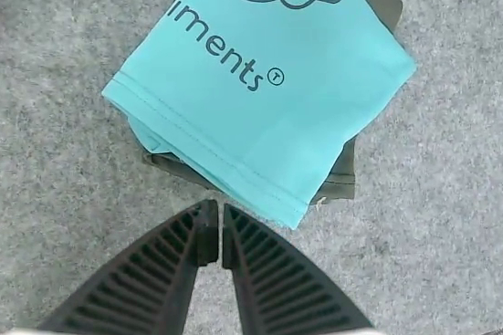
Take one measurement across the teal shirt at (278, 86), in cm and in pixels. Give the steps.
True size ≈ 13.8 cm
Endpoints: (174, 1), (345, 141)
Apparent size = √((345 − 174)² + (141 − 1)²) = 221 px
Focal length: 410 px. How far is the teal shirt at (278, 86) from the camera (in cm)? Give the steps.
Depth = focal length × true size / apparent size = 410 × 13.8 / 221 = 25.6 cm
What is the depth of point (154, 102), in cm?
24.0
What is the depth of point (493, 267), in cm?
37.0
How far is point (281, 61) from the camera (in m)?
0.27
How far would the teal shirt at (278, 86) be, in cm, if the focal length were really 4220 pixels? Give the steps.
Depth = focal length × true size / apparent size = 4220 × 13.8 / 221 = 263.5 cm
